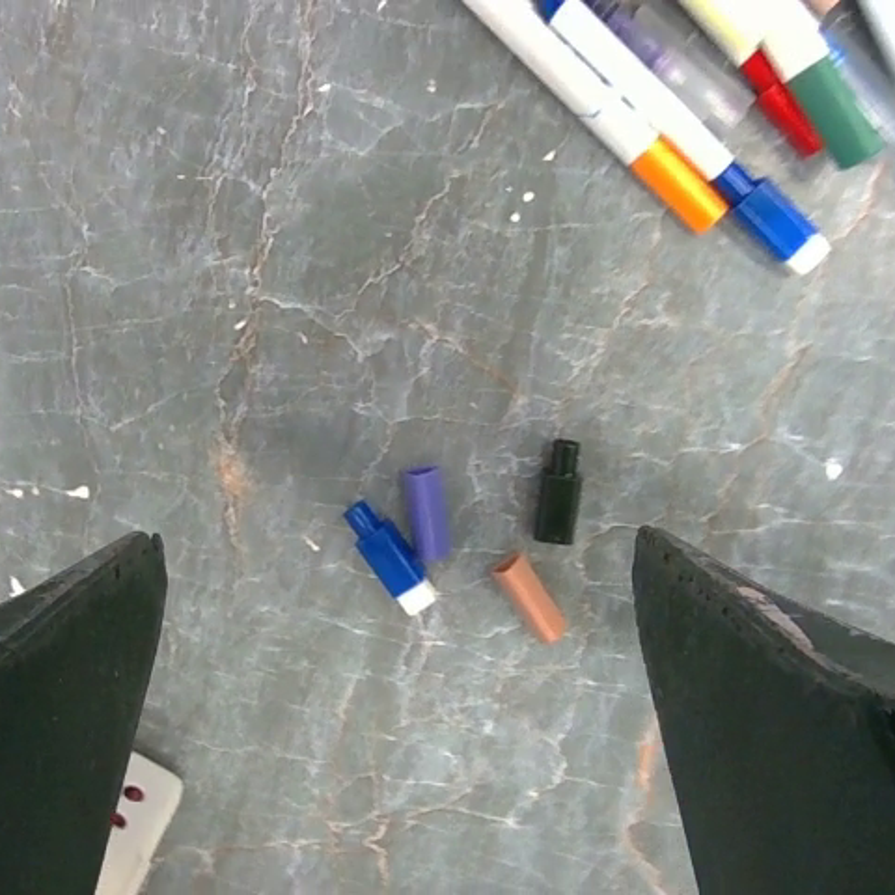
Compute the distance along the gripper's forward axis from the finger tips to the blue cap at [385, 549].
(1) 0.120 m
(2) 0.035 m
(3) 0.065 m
(3)
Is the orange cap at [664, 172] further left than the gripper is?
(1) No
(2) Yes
(1)
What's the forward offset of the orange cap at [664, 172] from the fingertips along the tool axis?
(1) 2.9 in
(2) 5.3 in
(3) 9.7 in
(2)
